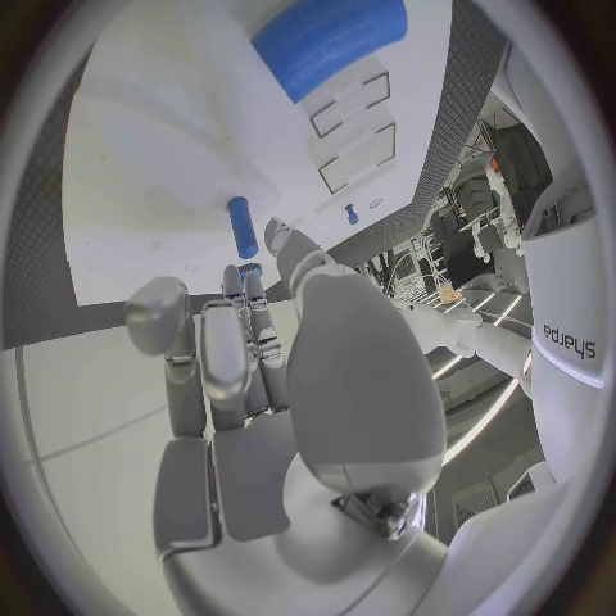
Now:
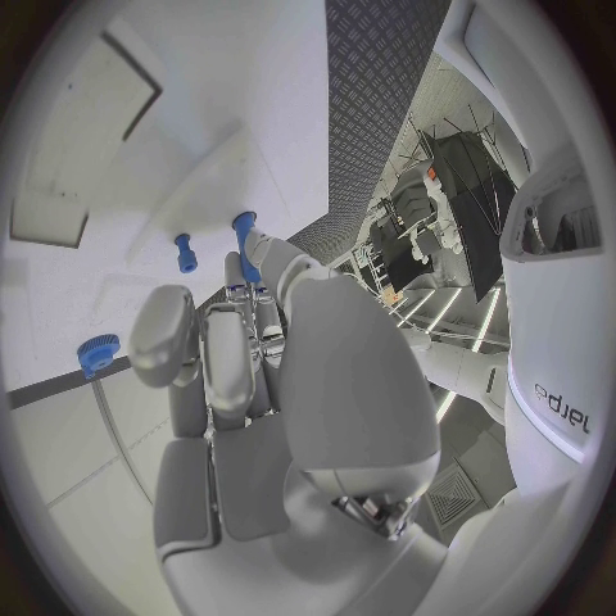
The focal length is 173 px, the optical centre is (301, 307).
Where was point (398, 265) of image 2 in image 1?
[458, 260]
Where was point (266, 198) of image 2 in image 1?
[385, 179]
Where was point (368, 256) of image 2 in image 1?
[427, 247]
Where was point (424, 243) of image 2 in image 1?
[486, 239]
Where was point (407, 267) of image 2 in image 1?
[467, 264]
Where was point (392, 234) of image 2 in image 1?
[453, 226]
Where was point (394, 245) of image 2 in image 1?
[455, 238]
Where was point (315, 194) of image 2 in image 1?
[408, 181]
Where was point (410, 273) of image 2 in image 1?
[470, 272]
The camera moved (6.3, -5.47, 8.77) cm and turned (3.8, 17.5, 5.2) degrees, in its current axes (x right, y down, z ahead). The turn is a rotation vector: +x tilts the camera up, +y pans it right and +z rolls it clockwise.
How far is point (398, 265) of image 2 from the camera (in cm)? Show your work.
Same point in image 1: (458, 260)
Lens distortion: too large to triangulate
Depth by eye ≈ 233.1 cm
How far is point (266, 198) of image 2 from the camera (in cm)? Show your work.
Same point in image 1: (385, 179)
Lens distortion: too large to triangulate
Depth by eye ≈ 12.8 cm
